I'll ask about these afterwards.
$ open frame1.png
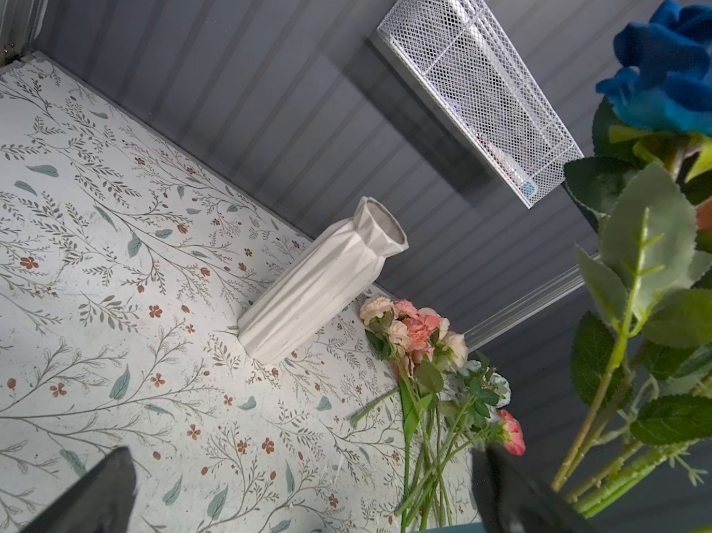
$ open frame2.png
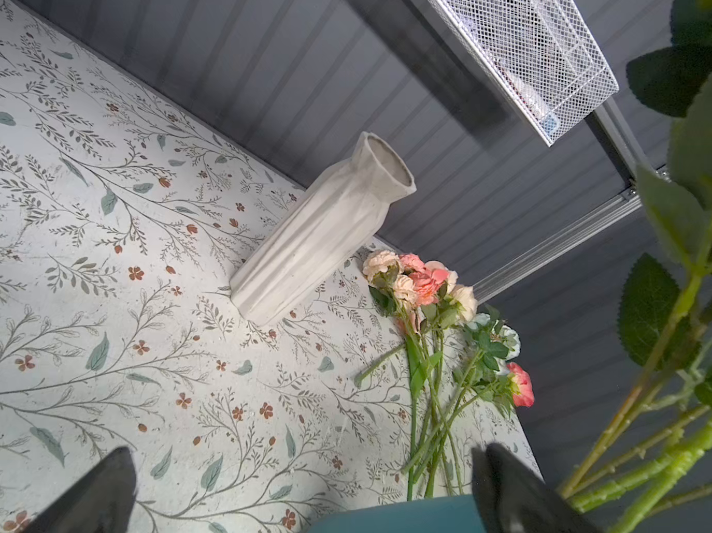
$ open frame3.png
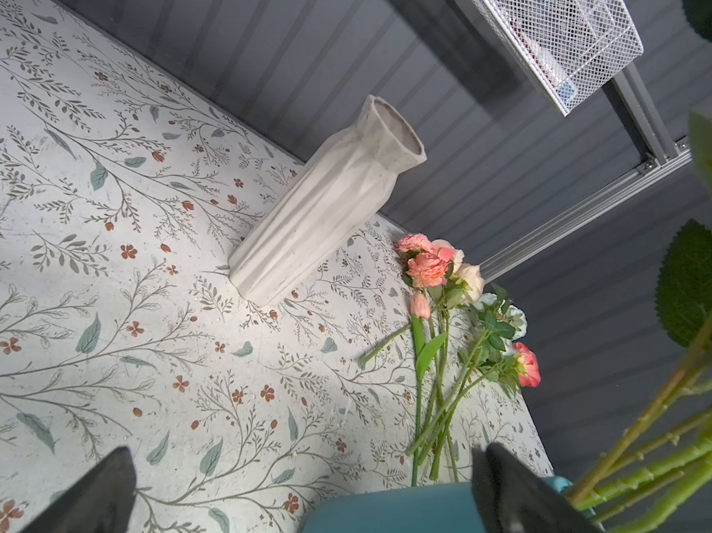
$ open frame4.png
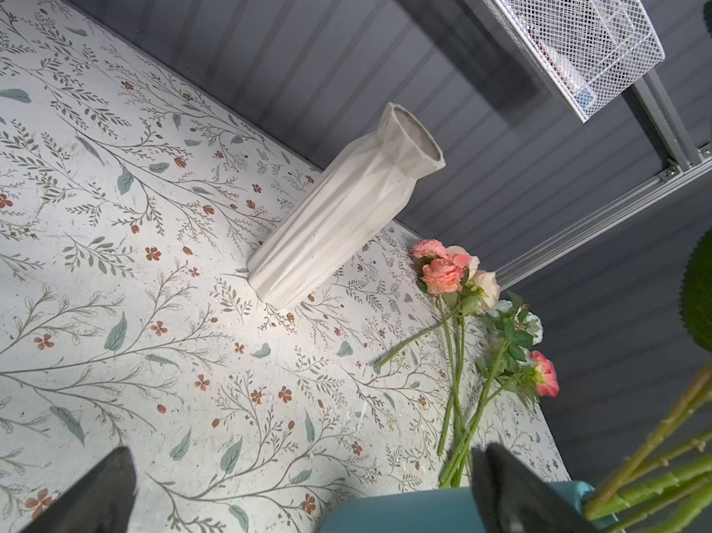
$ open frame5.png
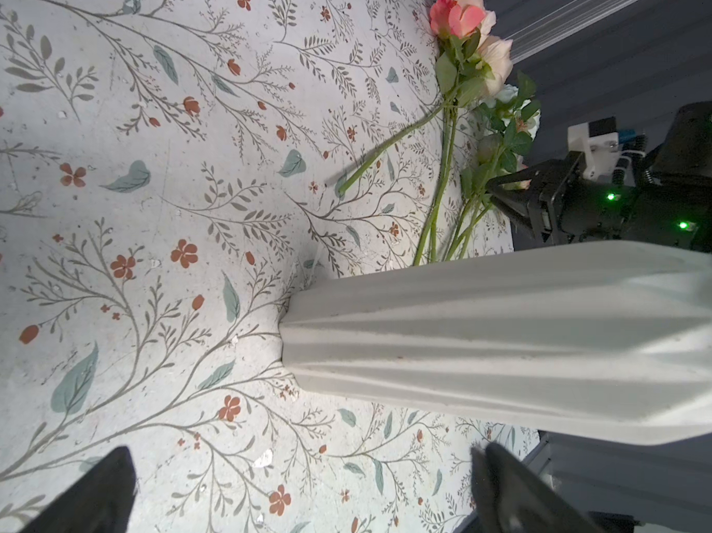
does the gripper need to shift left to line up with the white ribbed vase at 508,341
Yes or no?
No
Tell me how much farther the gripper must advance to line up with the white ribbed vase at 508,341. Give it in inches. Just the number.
2.2
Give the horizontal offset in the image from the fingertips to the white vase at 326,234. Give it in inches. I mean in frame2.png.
0.9 to the right
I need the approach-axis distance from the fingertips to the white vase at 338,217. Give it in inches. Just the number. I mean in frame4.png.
10.0
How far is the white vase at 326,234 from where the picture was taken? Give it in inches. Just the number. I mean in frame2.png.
13.5
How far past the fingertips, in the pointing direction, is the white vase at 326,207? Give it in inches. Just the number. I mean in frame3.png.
9.7
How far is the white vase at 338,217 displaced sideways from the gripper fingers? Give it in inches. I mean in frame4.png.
1.4 to the right
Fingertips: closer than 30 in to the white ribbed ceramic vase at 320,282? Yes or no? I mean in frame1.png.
Yes
